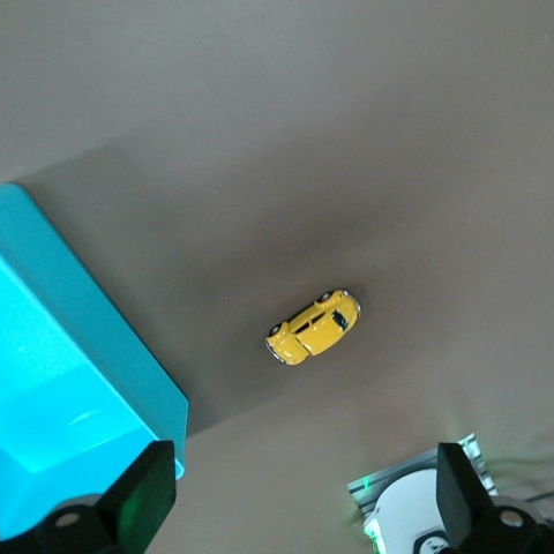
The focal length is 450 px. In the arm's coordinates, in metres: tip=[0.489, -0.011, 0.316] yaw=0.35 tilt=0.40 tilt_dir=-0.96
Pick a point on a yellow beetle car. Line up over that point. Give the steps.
Yellow beetle car: pixel (311, 331)
Spot straight below the gripper: (288, 201)
Gap right in the image: about 0.014 m
Gap up in the image: about -0.134 m
Image right, in the arm's axes = (cos(yaw), sin(yaw)) = (cos(0.35), sin(0.35)) = (0.939, 0.343)
Image up, in the arm's axes = (-sin(yaw), cos(yaw)) = (-0.343, 0.939)
Move = gap right * image right + gap up * image up = 0.014 * (0.939, 0.343) + (-0.134) * (-0.343, 0.939) = (0.059, -0.121) m
Target = tip + move = (0.489, -0.011) + (0.059, -0.121) = (0.548, -0.132) m
Distance to move = sqrt(0.059^2 + (-0.121)^2) = 0.135 m
Lined up to begin with (within 0.02 m)? 0.135 >= 0.02, so no
